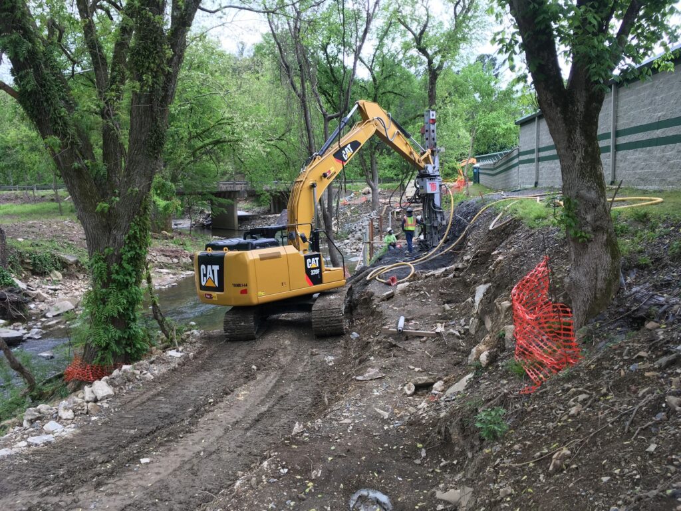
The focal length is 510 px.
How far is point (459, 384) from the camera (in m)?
5.727
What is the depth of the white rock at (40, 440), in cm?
646.1
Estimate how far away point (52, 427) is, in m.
6.797
